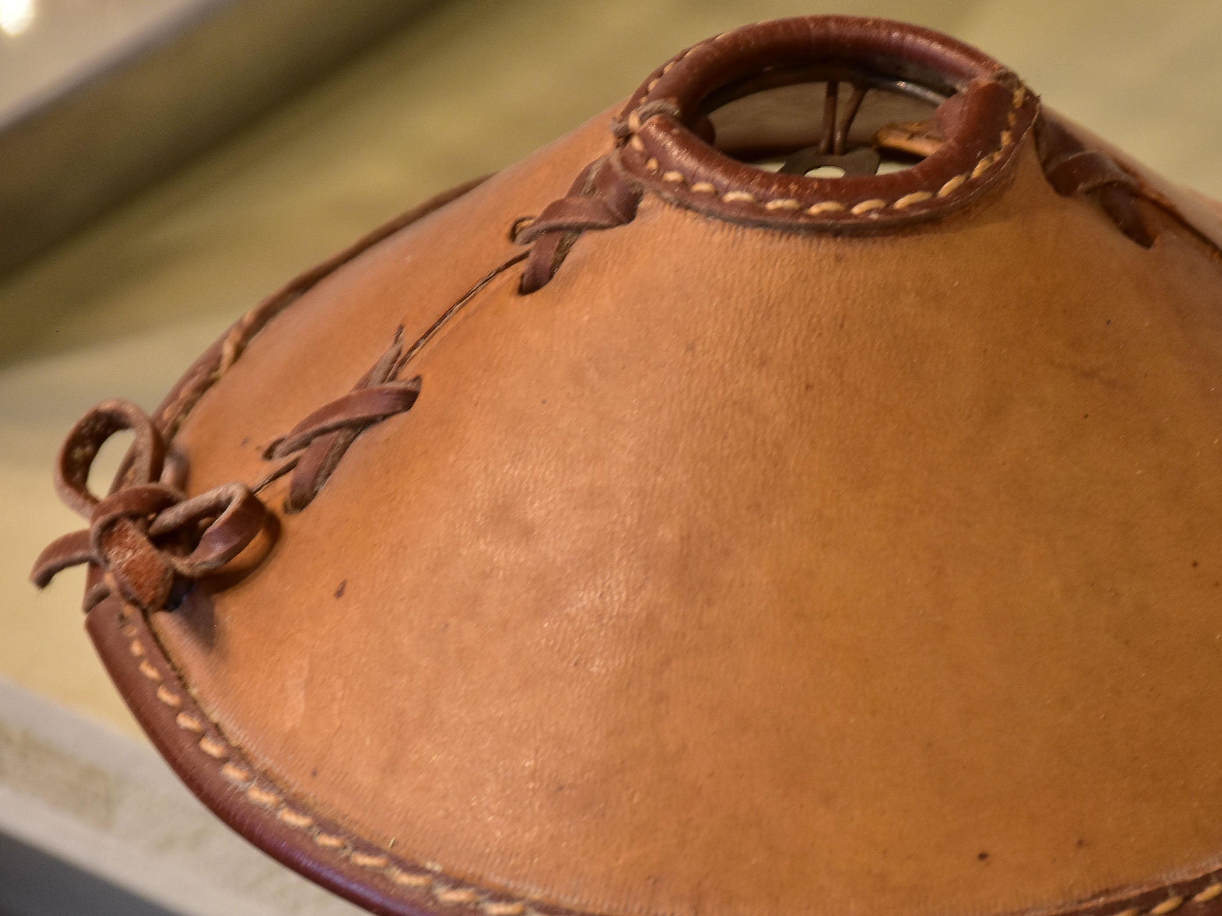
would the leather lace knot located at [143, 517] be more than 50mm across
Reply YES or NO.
NO

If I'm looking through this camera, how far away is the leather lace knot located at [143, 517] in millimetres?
roughly 475mm

